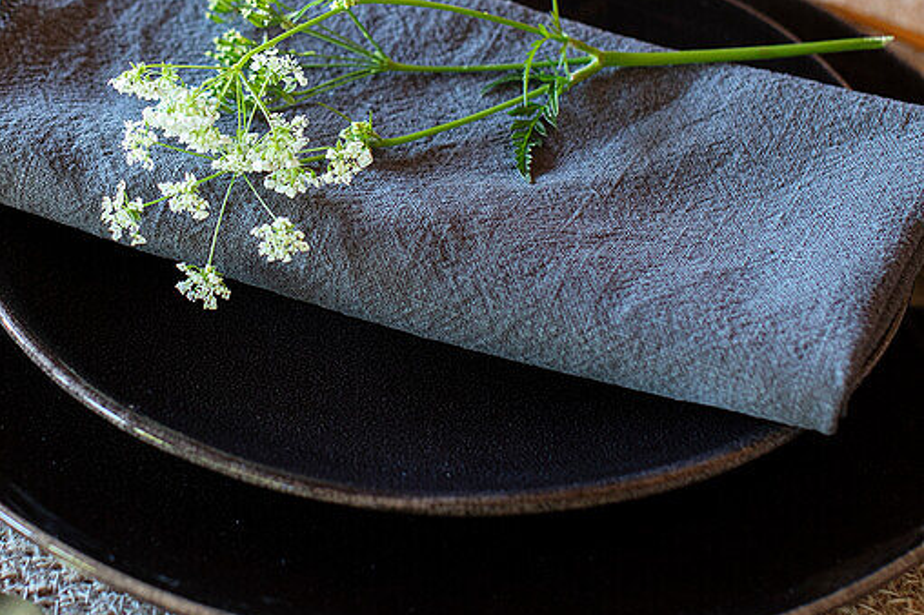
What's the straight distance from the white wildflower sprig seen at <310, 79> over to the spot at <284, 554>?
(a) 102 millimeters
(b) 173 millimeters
(a)
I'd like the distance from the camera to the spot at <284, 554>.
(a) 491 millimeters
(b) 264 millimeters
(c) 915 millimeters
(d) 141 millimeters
(a)
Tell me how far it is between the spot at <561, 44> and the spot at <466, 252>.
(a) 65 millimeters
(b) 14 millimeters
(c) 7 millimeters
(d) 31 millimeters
(a)
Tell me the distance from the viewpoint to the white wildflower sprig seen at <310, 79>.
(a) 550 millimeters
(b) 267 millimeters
(a)
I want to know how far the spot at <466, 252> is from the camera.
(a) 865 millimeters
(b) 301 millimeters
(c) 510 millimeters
(c)
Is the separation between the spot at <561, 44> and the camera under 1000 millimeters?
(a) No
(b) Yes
(b)
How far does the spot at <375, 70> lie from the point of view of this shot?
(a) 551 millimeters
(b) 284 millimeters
(a)
